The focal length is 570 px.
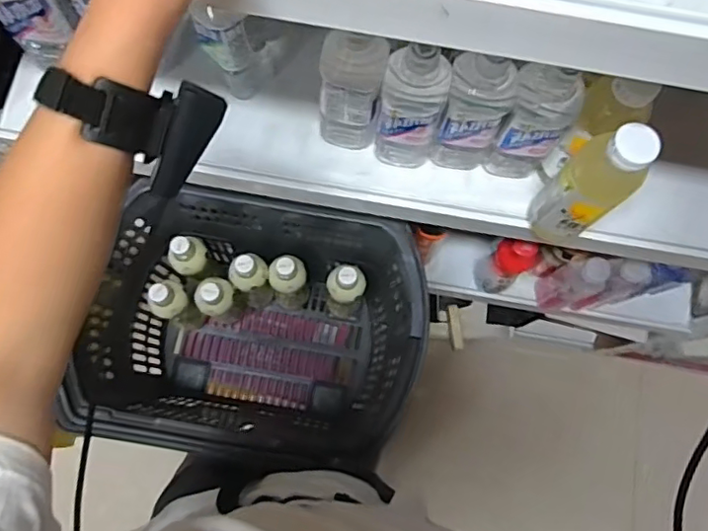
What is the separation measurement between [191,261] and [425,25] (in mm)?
678

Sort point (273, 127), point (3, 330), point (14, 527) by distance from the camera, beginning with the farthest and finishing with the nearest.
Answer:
1. point (273, 127)
2. point (3, 330)
3. point (14, 527)

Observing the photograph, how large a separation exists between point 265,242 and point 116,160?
640 millimetres

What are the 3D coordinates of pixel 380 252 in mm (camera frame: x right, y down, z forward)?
(42, -21, 900)

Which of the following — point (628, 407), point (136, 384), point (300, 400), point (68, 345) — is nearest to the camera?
point (68, 345)

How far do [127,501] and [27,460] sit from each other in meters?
0.43

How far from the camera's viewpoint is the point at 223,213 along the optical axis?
3.040ft

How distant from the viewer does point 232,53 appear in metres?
0.62

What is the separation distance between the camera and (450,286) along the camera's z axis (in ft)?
3.54

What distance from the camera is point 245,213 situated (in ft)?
3.06

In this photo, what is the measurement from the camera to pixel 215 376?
109.8cm

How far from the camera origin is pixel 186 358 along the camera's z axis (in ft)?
3.58

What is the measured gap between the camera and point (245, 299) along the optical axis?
3.677 feet

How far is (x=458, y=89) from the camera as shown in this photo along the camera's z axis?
56.0cm

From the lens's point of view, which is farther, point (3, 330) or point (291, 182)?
point (291, 182)

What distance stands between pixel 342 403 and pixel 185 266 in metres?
0.39

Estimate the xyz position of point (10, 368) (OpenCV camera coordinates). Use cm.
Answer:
(-18.4, 5.5, 30.6)

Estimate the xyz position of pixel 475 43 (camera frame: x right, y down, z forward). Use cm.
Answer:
(7.9, -14.4, 37.1)

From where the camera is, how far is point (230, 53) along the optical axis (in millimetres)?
619

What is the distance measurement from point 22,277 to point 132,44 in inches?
5.45

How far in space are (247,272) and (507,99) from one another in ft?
1.70

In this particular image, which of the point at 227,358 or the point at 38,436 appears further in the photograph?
the point at 227,358

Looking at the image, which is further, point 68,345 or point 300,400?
point 300,400
